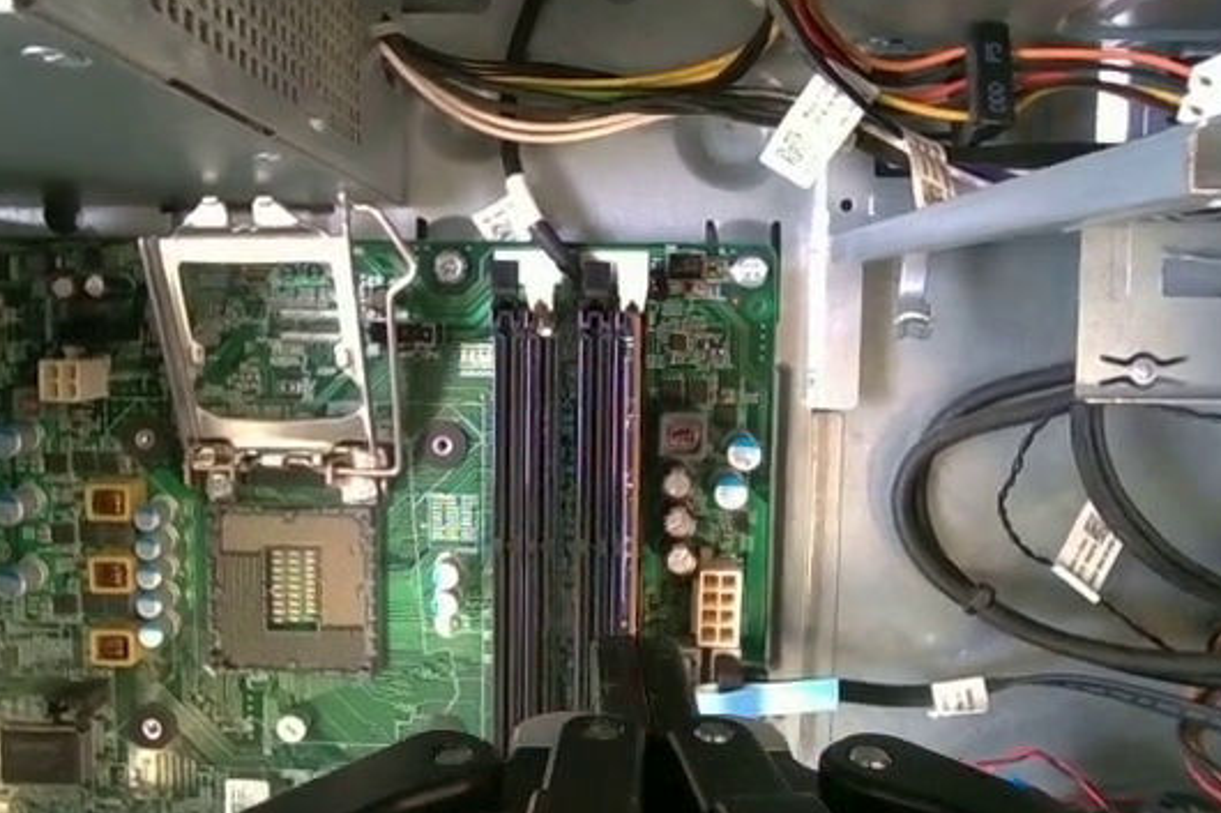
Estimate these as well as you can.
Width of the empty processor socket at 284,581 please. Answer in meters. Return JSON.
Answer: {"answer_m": 0.040}
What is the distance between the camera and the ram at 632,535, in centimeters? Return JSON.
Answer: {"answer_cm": 21.4}
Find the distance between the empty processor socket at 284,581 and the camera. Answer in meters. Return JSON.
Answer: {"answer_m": 0.227}
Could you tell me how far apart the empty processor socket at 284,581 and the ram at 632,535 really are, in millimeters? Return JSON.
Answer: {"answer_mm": 88}
